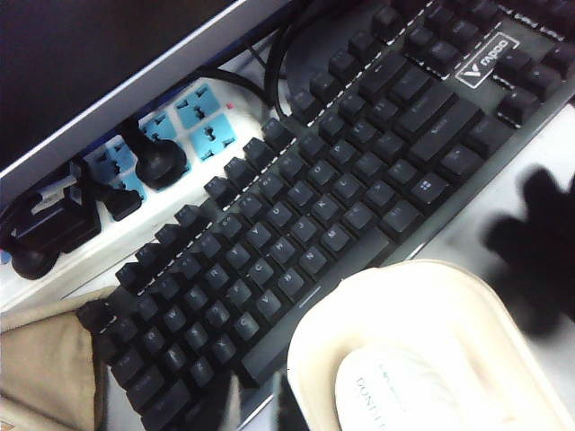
Depth ordering question: pixel x=75, y=41 in front of pixel x=475, y=23 relative to the camera? yes
Of pixel x=363, y=315 and pixel x=83, y=79, which lies nearer to the camera? pixel x=83, y=79
Based on this photo, what's the distance between pixel x=75, y=41 and pixel x=475, y=23? about 23.5 centimetres
Pixel x=83, y=79 to pixel x=433, y=241, how far? about 21.7 centimetres
how far away is pixel x=42, y=417 from the camera in this shot about 23.0 centimetres
Please give distance of pixel x=416, y=250 from pixel x=42, y=417. about 23.6 centimetres
Along the viewing direction, how far away is pixel x=416, y=250? about 24.6 centimetres
